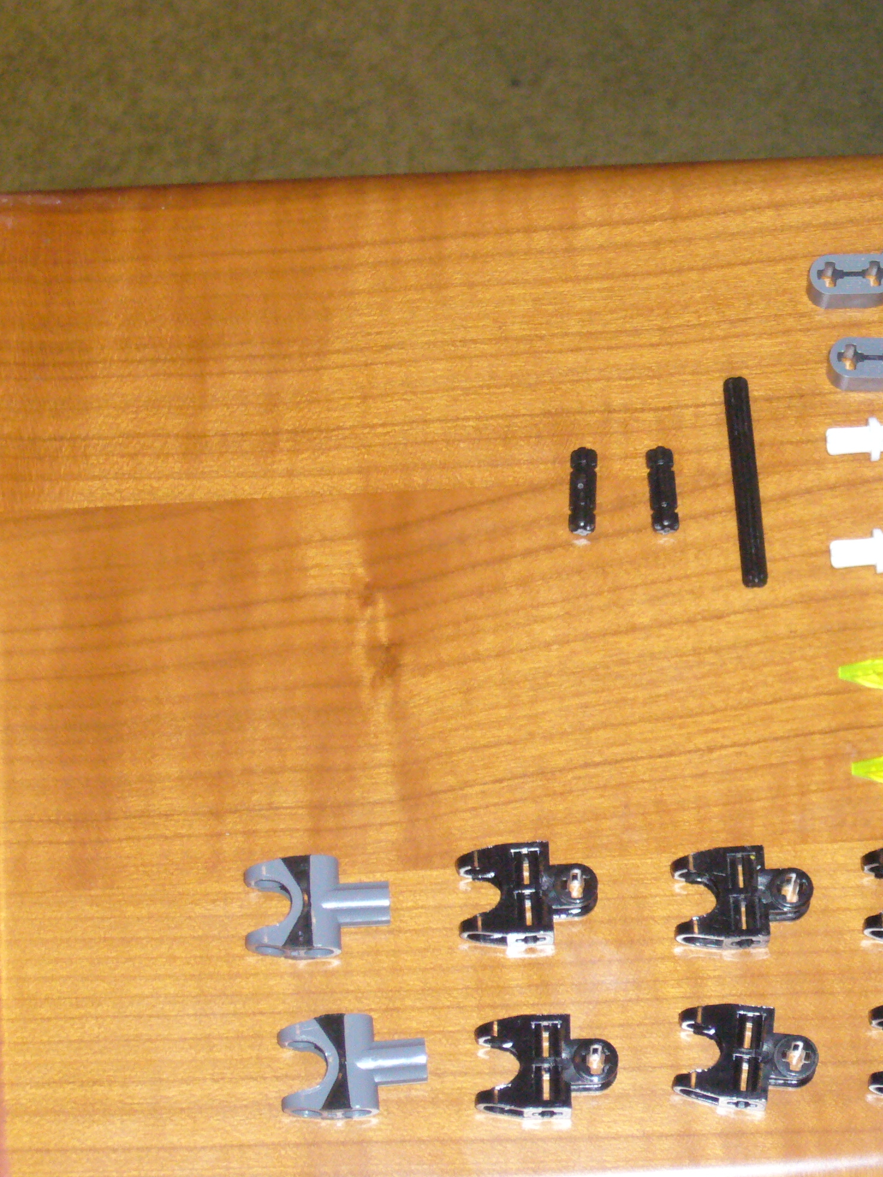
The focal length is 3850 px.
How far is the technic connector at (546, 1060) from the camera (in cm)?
64.5
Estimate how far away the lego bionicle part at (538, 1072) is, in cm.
64.5
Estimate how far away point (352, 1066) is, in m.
0.631
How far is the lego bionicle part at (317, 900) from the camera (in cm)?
64.7
